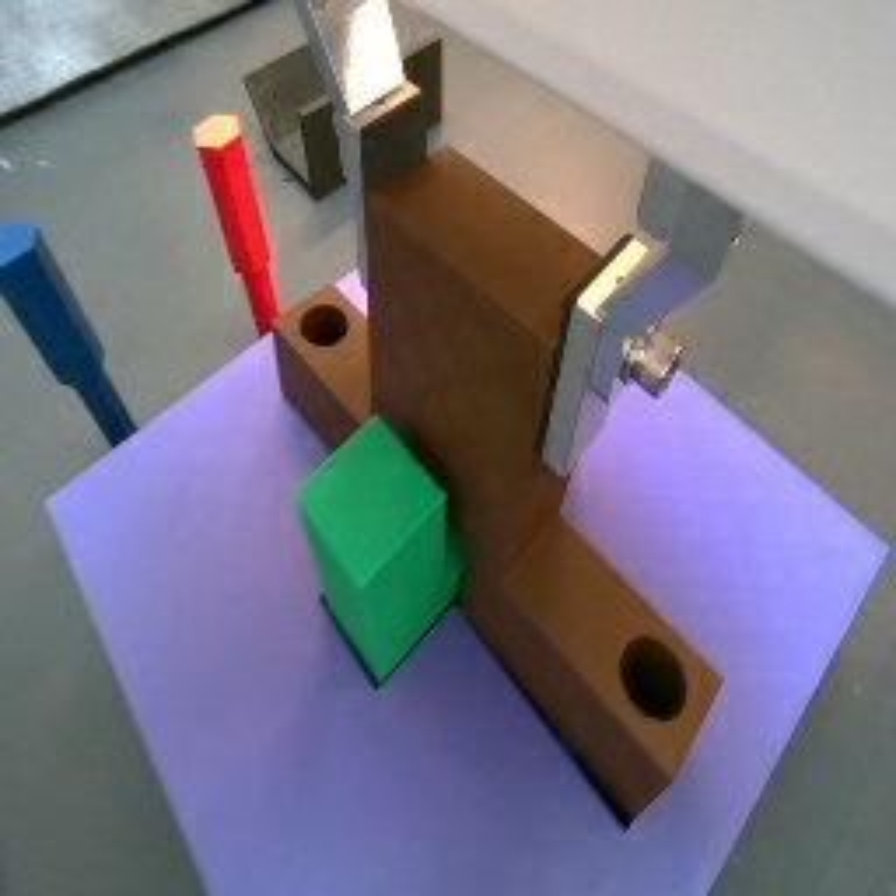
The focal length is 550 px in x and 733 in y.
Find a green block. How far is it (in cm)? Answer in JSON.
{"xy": [390, 565], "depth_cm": 14.3}
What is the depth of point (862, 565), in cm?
19.8
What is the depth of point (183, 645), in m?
0.188
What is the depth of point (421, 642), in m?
0.188
